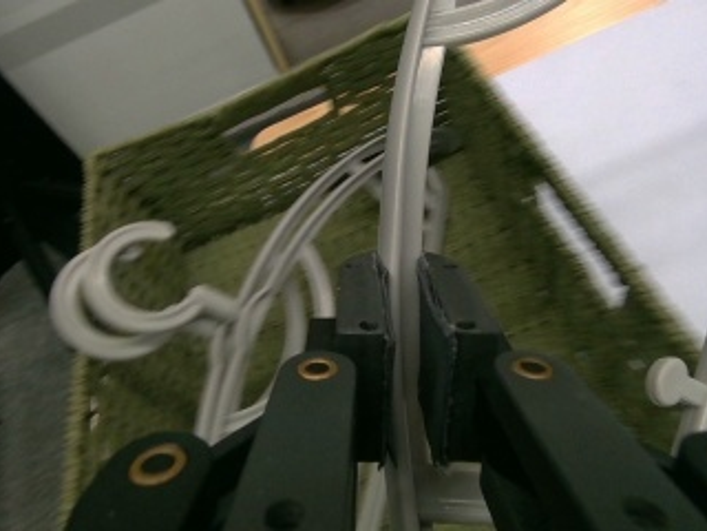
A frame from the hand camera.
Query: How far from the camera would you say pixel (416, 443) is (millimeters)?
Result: 93 mm
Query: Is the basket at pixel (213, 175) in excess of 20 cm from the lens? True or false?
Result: true
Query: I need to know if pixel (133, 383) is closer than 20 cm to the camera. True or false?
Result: false
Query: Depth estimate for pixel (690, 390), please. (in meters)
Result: 0.10 m
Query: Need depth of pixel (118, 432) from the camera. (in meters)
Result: 0.24 m
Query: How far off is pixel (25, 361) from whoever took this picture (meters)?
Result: 1.20 m
